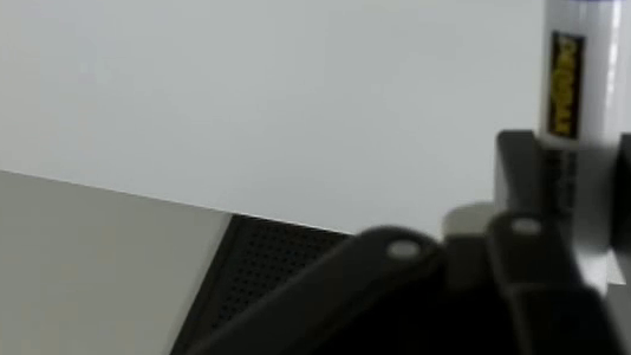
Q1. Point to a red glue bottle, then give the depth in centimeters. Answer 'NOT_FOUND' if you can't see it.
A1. NOT_FOUND

Q2. At which pixel can you see the marker, and how far away, in centimeters? Answer 'NOT_FOUND' if you can't see it.
A2. (589,49), 14.3 cm

